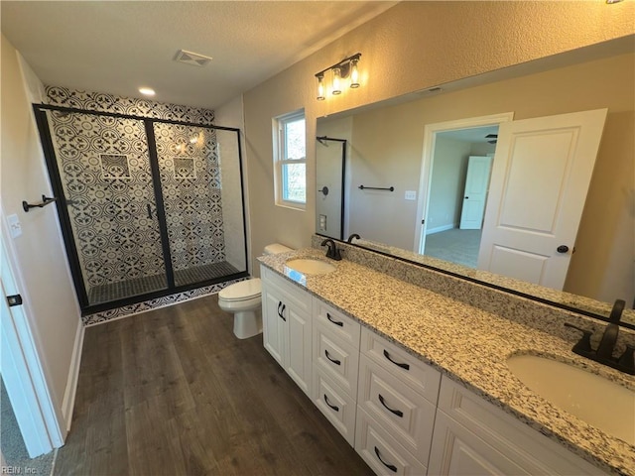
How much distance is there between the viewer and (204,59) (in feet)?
6.86

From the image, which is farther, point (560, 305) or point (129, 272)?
point (129, 272)

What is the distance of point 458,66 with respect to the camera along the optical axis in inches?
48.7

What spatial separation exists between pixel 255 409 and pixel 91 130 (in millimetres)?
3395

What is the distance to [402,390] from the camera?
3.45 ft

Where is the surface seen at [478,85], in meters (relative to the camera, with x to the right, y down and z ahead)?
(0.75, -0.71, 1.22)

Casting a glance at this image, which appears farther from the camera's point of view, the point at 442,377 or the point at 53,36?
the point at 53,36

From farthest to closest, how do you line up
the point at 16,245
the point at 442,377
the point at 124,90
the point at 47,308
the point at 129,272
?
the point at 129,272 → the point at 124,90 → the point at 47,308 → the point at 16,245 → the point at 442,377

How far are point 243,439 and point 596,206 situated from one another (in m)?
2.00

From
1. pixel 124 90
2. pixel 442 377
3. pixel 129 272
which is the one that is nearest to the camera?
pixel 442 377

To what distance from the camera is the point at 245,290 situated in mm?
2436

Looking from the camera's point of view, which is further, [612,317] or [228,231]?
[228,231]

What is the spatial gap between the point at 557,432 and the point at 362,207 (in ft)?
4.75

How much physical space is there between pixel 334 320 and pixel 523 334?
798 millimetres

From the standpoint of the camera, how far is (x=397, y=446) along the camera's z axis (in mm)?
1116

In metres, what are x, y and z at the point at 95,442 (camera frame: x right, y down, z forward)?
(-1.25, 1.16, 1.48)

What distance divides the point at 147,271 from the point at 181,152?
1.67 metres

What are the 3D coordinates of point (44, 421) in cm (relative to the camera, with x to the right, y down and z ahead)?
(-146, 98, 139)

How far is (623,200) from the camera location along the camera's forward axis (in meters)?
0.89

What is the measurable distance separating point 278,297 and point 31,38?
7.84 feet

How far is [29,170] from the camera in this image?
183 cm

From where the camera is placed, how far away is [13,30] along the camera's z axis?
1.64 metres

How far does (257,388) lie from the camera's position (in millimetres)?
1859
